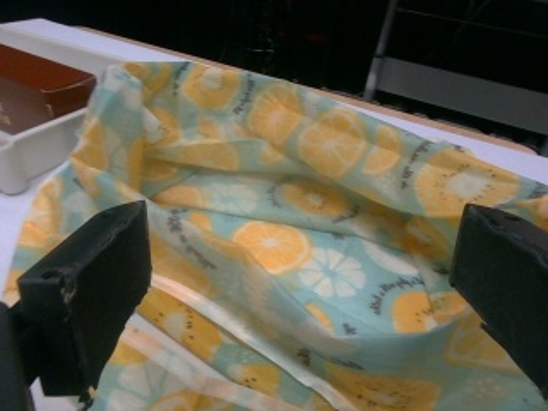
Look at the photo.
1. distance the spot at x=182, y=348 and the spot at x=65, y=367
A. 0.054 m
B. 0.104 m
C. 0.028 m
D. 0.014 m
B. 0.104 m
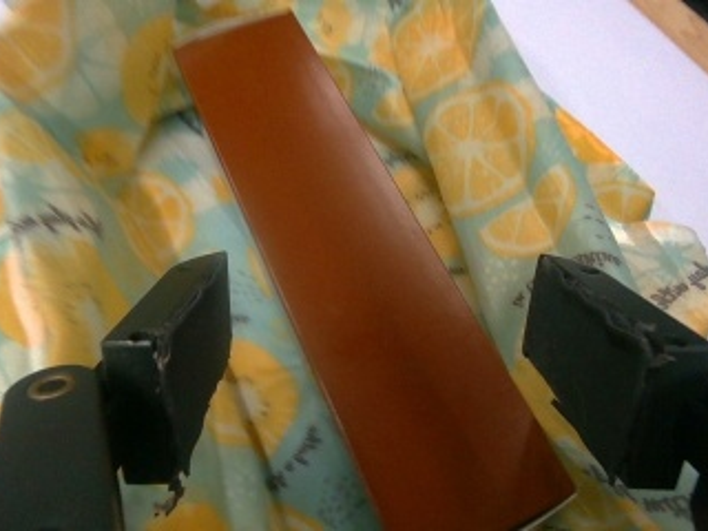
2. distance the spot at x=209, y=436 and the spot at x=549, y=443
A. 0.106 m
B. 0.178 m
A. 0.106 m
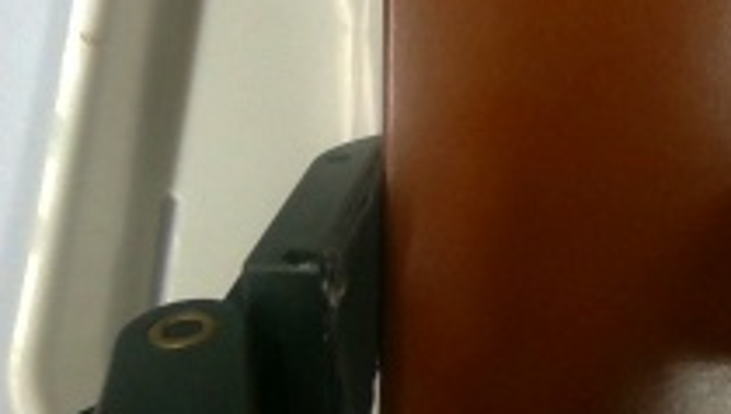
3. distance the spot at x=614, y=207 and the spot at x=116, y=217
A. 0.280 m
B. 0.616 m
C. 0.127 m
C. 0.127 m
